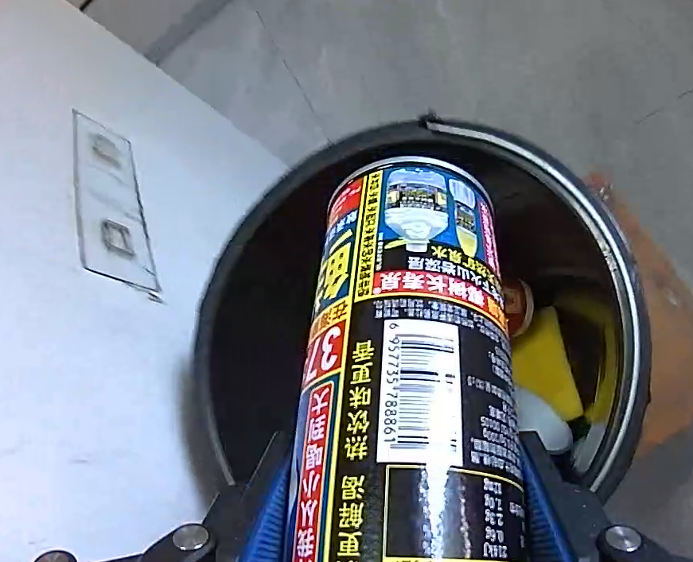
* **nearer to lens (pixel 371,485 / pixel 22,486):** Pixel 371,485.
* **3D distance between pixel 371,485 and pixel 22,486:** 19.8 cm.
* **camera-to-pixel 612,429 distance:** 17.6 cm.
